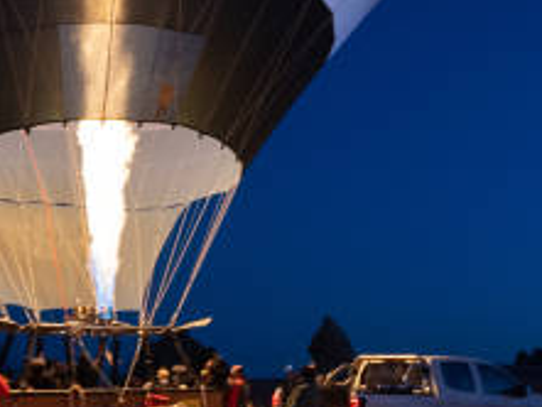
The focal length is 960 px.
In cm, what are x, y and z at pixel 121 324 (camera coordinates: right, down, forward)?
(-182, 147, 1158)

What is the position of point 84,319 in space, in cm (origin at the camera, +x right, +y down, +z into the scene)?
(-229, 143, 1167)

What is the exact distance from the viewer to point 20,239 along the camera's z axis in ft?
40.3

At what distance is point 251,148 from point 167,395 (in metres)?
3.76

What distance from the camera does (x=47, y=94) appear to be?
36.6 ft

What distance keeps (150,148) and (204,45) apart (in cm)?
142

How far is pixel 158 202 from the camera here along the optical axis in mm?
12416

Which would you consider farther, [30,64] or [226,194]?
[226,194]

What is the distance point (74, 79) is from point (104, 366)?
3472 mm

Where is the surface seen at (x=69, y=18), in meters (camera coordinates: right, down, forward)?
(-2.34, -2.17, 11.00)

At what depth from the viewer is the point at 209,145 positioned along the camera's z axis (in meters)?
12.5

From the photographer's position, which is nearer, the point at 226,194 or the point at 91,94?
the point at 91,94

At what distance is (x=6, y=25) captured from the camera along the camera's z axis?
10862 millimetres

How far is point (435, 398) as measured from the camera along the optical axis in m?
11.0

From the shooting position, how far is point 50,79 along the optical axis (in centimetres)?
1109

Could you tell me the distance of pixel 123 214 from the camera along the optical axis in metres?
12.0

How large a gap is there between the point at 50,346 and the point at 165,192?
2.47 metres

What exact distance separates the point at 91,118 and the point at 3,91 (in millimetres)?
1100

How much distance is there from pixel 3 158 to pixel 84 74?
57.1 inches

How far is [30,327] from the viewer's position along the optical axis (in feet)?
35.0
